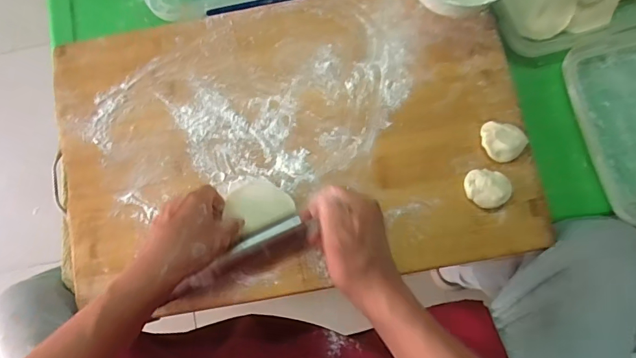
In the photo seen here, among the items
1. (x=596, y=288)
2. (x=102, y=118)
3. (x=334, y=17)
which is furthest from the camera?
(x=334, y=17)

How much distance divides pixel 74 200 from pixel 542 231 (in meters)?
0.581

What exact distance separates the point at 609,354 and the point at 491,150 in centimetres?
24.9

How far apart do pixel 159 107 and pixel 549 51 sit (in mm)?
518

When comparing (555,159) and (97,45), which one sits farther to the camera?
(555,159)

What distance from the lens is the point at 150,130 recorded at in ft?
1.779

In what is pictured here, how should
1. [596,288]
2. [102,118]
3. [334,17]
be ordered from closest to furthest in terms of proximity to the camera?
[596,288]
[102,118]
[334,17]

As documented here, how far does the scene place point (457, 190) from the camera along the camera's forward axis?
0.556 m

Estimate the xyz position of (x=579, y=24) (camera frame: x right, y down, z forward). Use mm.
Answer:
(341, -202, 635)

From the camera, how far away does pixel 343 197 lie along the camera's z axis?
41.5 cm

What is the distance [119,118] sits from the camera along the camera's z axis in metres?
0.542

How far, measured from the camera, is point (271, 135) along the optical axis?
1.820ft

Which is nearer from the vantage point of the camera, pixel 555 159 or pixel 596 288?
pixel 596 288

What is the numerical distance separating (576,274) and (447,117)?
0.230 metres

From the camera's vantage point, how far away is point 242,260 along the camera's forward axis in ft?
1.567

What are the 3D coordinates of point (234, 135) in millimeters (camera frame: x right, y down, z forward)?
(-110, -56, 552)

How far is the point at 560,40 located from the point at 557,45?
0.020 metres

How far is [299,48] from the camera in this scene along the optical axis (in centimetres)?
57.9

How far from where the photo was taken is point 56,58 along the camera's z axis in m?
0.560

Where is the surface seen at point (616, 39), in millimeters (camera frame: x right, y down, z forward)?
(399, -185, 653)

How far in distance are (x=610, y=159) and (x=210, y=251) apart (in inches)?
20.50

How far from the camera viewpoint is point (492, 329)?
50.8 centimetres
